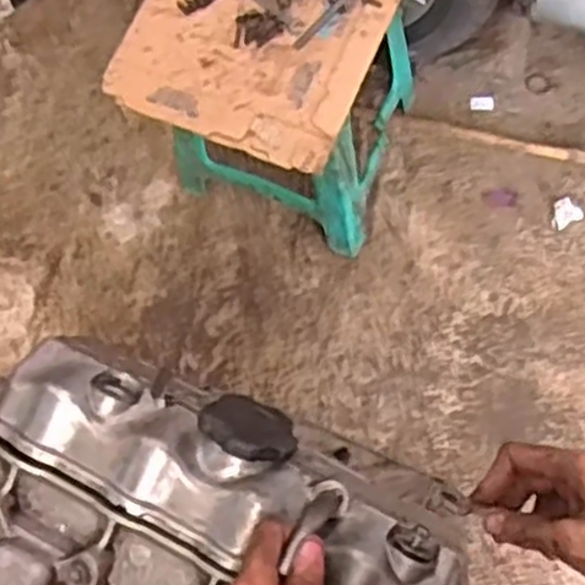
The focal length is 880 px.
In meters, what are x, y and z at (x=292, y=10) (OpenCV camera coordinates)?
(0.000, -0.336, 1.044)

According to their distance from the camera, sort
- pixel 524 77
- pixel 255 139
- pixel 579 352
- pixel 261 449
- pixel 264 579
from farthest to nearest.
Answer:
pixel 524 77, pixel 579 352, pixel 255 139, pixel 261 449, pixel 264 579

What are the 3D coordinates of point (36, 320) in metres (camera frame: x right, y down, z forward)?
(-0.415, 0.045, 1.456)

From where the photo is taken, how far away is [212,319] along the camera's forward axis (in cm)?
143.6

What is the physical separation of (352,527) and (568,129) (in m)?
1.12

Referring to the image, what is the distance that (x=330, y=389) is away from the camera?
138.4cm

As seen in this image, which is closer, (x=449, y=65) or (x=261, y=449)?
(x=261, y=449)

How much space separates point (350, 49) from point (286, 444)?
601mm

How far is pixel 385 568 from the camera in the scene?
1.716 feet

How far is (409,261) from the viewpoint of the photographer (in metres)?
1.43

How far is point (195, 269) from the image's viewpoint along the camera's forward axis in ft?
4.80

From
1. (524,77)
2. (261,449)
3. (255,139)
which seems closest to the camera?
(261,449)

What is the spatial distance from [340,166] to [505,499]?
750mm

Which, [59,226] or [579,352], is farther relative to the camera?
[59,226]

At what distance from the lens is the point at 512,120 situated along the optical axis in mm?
1483

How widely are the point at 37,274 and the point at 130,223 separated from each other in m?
0.17

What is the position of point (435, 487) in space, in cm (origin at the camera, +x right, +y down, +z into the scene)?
(13.4, 18.2, 82.3)

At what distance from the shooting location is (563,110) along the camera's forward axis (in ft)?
4.86

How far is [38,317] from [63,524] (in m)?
0.94

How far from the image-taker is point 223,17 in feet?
3.46

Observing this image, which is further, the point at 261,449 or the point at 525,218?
the point at 525,218

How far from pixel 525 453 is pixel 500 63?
1001 millimetres

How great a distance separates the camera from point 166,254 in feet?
4.84
